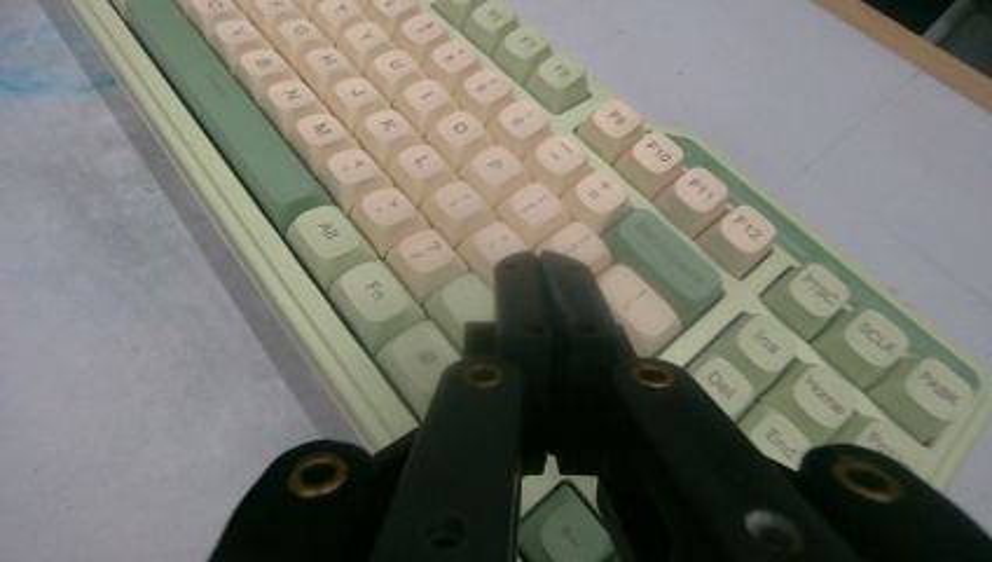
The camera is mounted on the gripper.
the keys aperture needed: 1.7 centimeters
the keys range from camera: 15.2 centimeters
